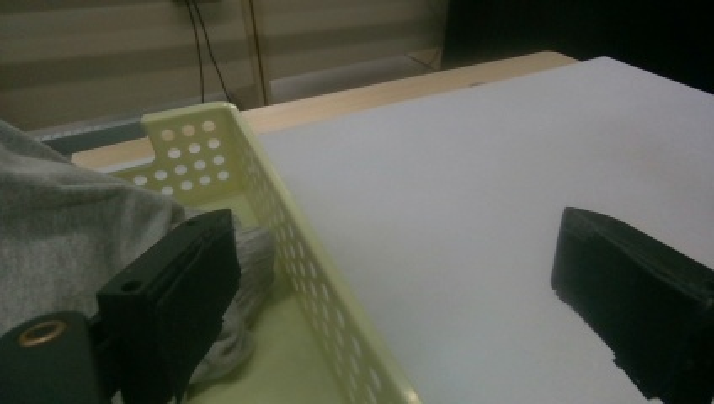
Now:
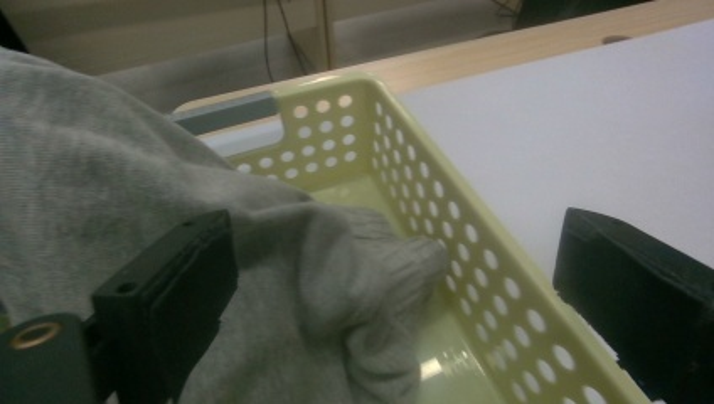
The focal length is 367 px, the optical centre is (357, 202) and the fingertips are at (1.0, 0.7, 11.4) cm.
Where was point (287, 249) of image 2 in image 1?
[108, 223]
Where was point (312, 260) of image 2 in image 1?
[129, 230]
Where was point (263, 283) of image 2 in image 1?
[77, 246]
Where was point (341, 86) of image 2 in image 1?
[202, 113]
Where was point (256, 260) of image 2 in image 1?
[73, 228]
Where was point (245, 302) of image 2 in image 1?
[58, 261]
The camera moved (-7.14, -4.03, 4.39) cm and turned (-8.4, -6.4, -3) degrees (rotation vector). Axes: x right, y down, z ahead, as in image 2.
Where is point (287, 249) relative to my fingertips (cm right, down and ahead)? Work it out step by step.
In image 1: (108, 223)
Lens distortion: small
Corrected for the turn = (108, 223) rotated by (8.4, 6.4, 3) degrees = (164, 158)
Shift in x = 164 - 287 = -123 px
Pixels from centre = 164 - 357 = -193 px
Depth = (focal length * move right - pixels from centre * move ahead) / shift = (367 * (-7.14) - (-193) * 4.39) / (-123) = (-2620.38 - (-847.27)) / (-123) = -1773.11 / (-123) = 14.4 cm
Right of the camera = (x - centre x) * depth / focal length = (287 - 357) * 14.4 / 367 = -2.7 cm
Down from the camera = (y - centre y) * depth / focal length = (249 - 202) * 14.4 / 367 = 1.8 cm
Offset = (right, down, depth) - fingertips = (-2.7, 1.8, 14.4) - (1.0, 0.7, 11.4) = (-3.7, 1.1, 3.0) cm
Between the fingers? no
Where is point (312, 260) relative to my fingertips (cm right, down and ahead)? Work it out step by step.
In image 1: (129, 230)
Lens distortion: small
Corrected for the turn = (129, 230) rotated by (8.4, 6.4, 3) degrees = (182, 166)
Shift in x = 182 - 312 = -130 px
Pixels from centre = 182 - 357 = -175 px
Depth = (focal length * move right - pixels from centre * move ahead) / shift = (367 * (-7.14) - (-175) * 4.39) / (-130) = (-2620.38 - (-768.25)) / (-130) = -1852.13 / (-130) = 14.2 cm
Right of the camera = (x - centre x) * depth / focal length = (312 - 357) * 14.2 / 367 = -1.7 cm
Down from the camera = (y - centre y) * depth / focal length = (260 - 202) * 14.2 / 367 = 2.2 cm
Offset = (right, down, depth) - fingertips = (-1.7, 2.2, 14.2) - (1.0, 0.7, 11.4) = (-2.7, 1.5, 2.8) cm
Between the fingers? no
